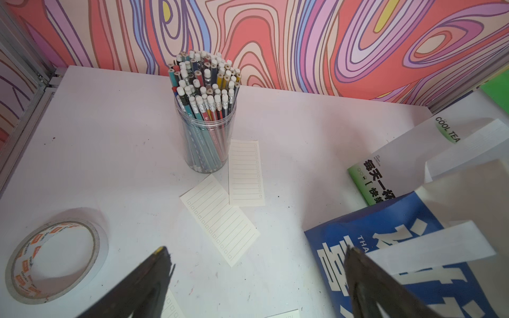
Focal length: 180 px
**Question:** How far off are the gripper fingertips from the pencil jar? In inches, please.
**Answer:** 7.5

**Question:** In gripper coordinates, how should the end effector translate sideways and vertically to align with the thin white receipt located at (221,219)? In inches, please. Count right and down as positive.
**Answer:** [-2.4, 5.9]

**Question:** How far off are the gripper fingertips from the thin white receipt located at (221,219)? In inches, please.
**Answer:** 9.3

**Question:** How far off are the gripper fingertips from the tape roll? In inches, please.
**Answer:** 11.8

